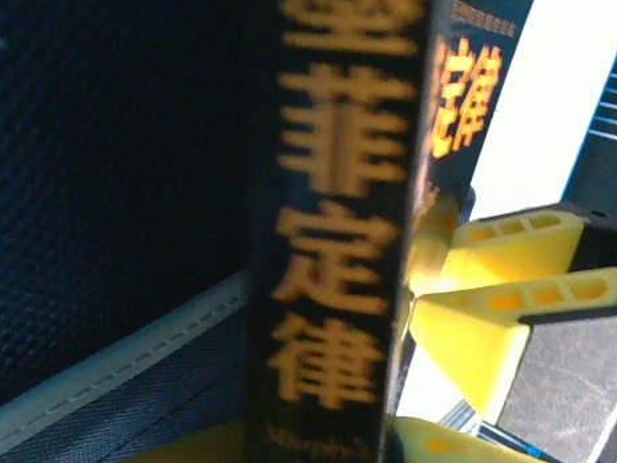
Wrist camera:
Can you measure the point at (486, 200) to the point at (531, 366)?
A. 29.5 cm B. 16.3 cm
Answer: A.
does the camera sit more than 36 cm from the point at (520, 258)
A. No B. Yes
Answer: A.
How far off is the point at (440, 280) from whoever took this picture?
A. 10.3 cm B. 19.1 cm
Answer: B.
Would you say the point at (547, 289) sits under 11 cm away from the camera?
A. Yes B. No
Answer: B.
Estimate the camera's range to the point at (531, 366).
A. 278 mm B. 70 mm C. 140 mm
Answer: C.
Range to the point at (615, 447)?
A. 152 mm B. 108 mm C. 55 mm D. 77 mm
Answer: A.
